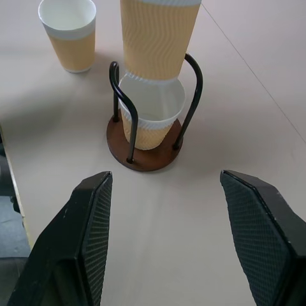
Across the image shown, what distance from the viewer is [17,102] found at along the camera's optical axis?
34.2 centimetres

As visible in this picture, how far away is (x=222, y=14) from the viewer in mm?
464

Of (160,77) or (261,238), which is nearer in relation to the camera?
(261,238)

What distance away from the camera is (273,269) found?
67 millimetres

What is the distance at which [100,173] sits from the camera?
96 mm

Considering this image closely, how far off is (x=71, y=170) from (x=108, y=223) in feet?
0.81

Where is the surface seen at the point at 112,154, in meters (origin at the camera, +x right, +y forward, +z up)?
(-0.054, 0.332, -0.002)

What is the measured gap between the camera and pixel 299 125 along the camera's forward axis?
399 mm

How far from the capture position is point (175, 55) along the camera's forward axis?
0.686 ft

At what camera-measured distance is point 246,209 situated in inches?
3.23

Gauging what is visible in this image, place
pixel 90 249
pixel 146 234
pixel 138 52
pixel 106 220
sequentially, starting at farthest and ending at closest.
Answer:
1. pixel 146 234
2. pixel 138 52
3. pixel 106 220
4. pixel 90 249

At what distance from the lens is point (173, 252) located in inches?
11.56

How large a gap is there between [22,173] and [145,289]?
0.20 m

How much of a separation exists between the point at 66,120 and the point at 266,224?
12.55 inches

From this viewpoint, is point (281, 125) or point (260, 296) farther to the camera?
point (281, 125)

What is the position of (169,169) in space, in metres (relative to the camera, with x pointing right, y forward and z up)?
(0.021, 0.332, -0.021)

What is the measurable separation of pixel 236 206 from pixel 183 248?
8.92 inches

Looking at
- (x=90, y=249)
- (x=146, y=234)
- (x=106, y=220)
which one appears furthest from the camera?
(x=146, y=234)

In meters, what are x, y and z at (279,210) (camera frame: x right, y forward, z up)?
(0.035, 0.071, -0.016)

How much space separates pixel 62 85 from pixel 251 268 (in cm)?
35.8

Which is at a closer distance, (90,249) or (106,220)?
(90,249)

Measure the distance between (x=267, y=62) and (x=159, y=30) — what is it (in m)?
0.32

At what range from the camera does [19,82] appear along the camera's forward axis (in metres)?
0.35
